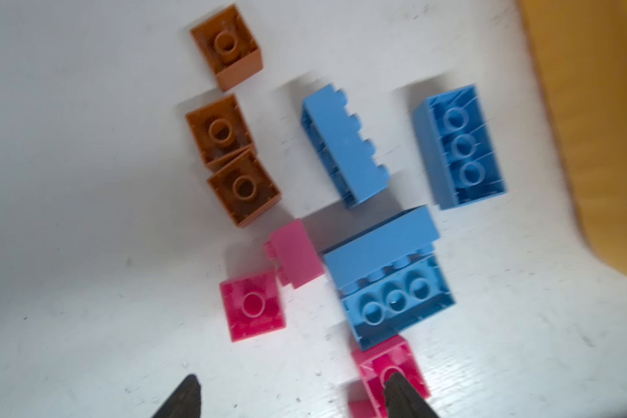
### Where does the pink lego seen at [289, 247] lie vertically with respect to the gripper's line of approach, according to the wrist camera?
0.008 m up

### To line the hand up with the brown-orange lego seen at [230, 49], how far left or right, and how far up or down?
0.037 m left, then 0.099 m up

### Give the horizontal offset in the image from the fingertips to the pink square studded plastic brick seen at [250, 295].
0.023 m left

